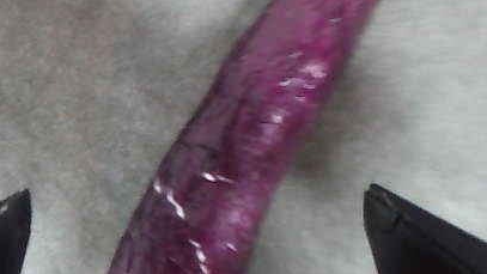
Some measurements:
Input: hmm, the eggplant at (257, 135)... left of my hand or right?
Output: Right.
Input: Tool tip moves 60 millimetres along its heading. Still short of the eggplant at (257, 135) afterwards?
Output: No.
